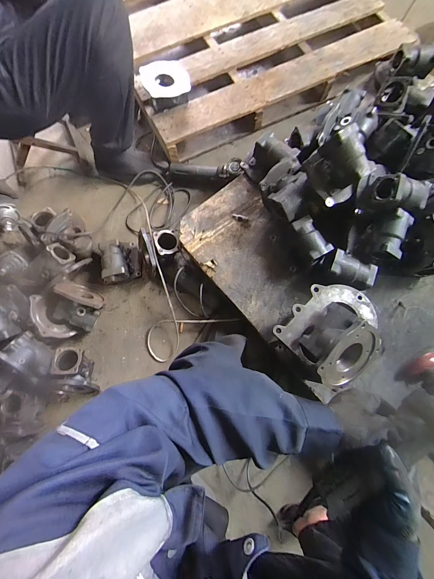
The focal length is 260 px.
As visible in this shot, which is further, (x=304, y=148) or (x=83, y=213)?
(x=83, y=213)

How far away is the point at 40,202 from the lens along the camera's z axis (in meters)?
1.012

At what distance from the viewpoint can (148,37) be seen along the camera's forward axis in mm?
1080

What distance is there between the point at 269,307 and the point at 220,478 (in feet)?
1.787

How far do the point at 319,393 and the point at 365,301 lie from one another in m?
0.281

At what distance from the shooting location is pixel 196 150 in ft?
3.494

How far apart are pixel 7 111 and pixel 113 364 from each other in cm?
76.5

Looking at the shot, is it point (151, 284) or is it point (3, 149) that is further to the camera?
point (3, 149)

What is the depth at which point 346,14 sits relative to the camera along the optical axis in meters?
1.192

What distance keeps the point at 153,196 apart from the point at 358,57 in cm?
106.4

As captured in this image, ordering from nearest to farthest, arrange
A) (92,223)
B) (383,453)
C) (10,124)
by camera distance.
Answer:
1. (383,453)
2. (10,124)
3. (92,223)

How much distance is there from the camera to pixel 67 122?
1084mm

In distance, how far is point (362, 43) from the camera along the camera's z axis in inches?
45.27

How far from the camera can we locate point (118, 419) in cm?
25.7

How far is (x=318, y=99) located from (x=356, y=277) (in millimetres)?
898

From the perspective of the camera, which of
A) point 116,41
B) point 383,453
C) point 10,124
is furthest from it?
point 10,124

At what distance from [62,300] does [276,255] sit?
2.232 ft

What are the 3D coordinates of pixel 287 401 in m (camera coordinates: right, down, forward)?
(0.096, 0.153, 0.361)

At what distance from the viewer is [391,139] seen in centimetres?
78.6

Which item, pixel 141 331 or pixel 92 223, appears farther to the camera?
pixel 92 223

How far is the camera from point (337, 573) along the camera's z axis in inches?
16.12

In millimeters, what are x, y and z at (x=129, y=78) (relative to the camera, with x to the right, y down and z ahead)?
(-256, -618, 770)

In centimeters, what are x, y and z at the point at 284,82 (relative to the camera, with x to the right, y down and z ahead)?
(27.0, -82.9, 105.3)
